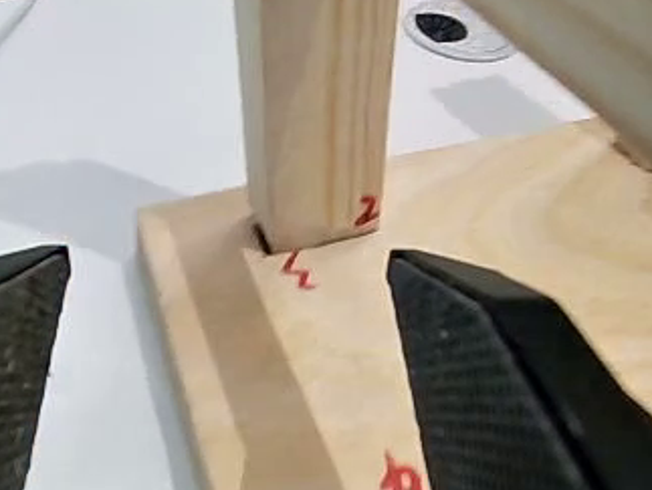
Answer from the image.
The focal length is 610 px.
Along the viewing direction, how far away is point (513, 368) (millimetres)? 68 mm.
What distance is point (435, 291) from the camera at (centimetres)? 8.7 cm.
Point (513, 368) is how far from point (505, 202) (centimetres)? 14.8 cm.
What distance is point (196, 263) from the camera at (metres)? 0.174 m.
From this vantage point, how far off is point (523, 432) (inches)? 2.6 in.
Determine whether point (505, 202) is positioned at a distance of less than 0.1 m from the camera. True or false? False.
